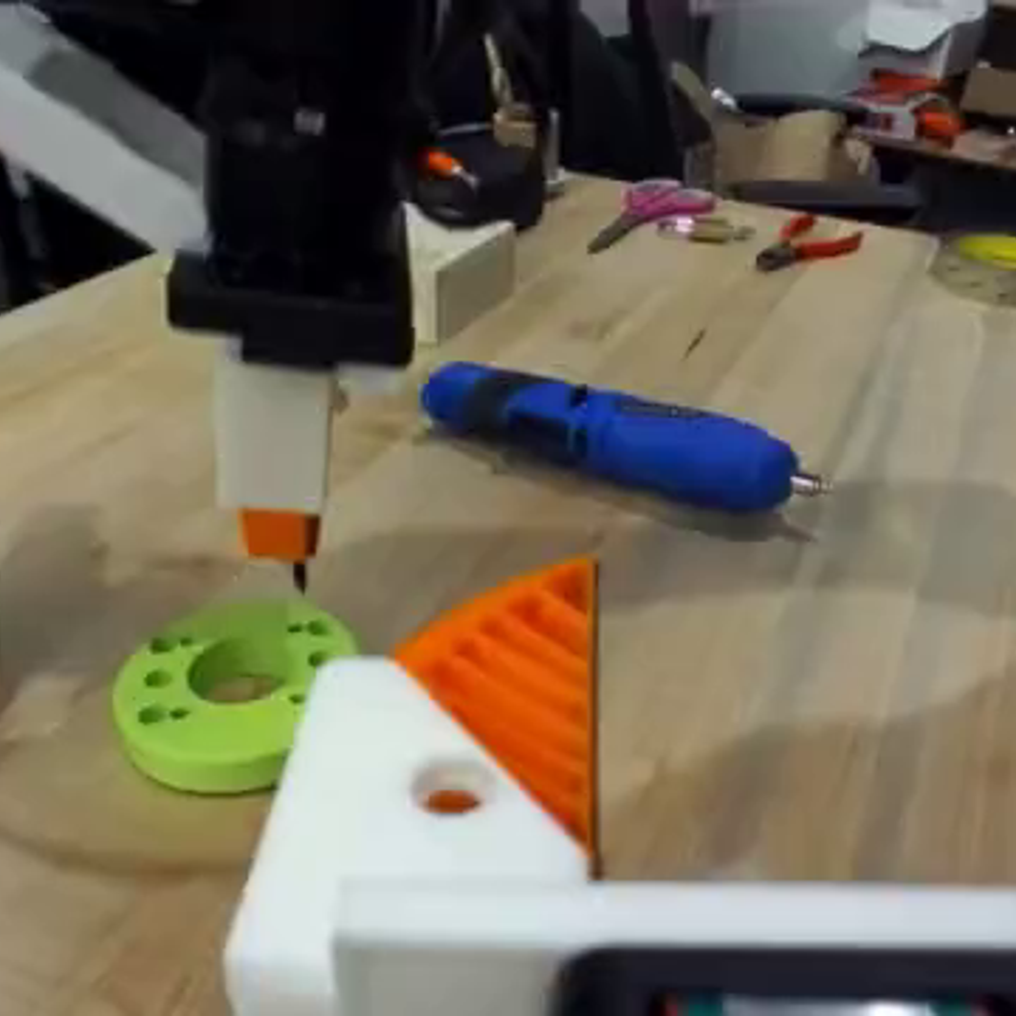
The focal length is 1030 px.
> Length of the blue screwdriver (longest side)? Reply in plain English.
Roughly 22.2 centimeters at its longest.
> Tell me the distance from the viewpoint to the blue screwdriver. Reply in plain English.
Looks like 50.0 centimeters.
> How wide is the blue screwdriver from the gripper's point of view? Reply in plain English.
Approximately 4.1 centimeters.
